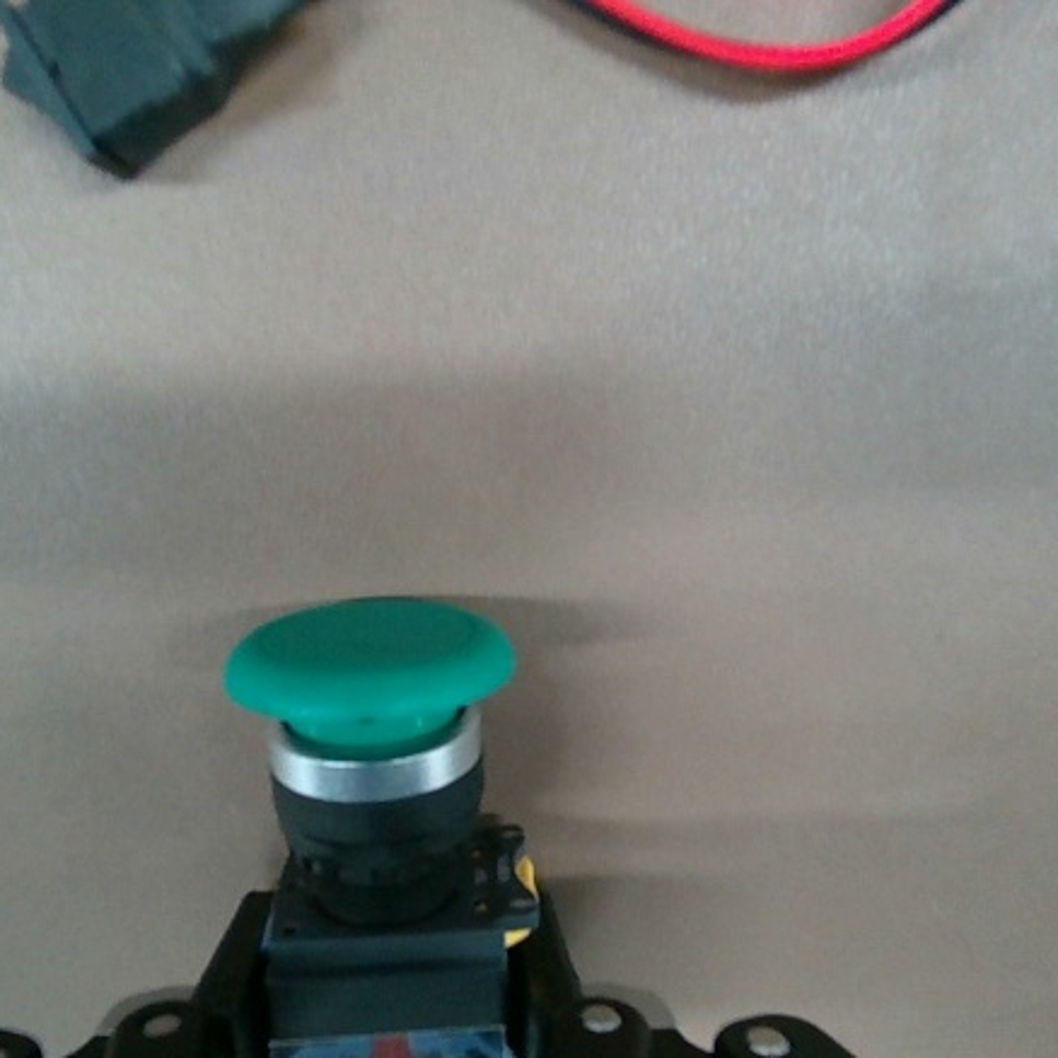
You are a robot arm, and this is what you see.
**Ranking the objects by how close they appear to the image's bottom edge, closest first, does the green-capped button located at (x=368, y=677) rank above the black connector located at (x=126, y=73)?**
yes

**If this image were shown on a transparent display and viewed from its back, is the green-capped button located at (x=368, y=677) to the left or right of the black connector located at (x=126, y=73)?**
left

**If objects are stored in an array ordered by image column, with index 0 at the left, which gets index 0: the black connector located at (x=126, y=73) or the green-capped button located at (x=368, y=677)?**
the black connector

